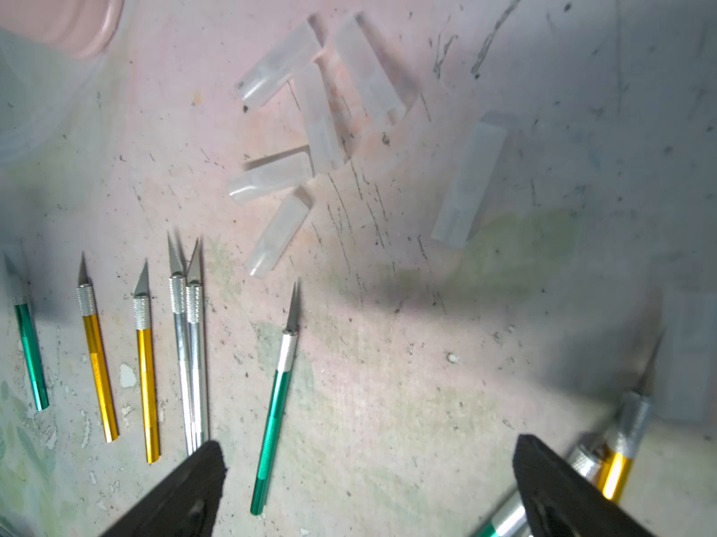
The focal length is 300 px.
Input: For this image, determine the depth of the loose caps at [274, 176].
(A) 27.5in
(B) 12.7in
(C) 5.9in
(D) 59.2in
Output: C
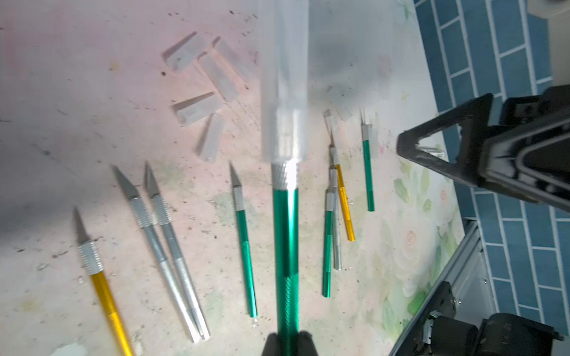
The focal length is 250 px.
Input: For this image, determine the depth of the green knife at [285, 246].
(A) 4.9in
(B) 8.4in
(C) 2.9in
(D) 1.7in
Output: C
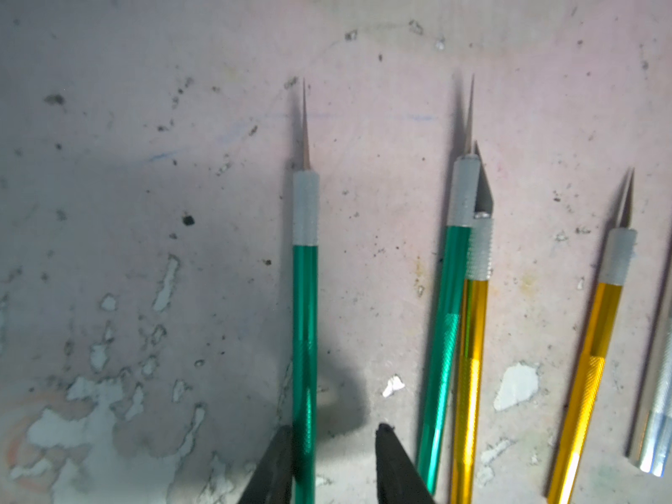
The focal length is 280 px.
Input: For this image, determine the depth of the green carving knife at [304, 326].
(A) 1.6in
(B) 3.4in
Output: B
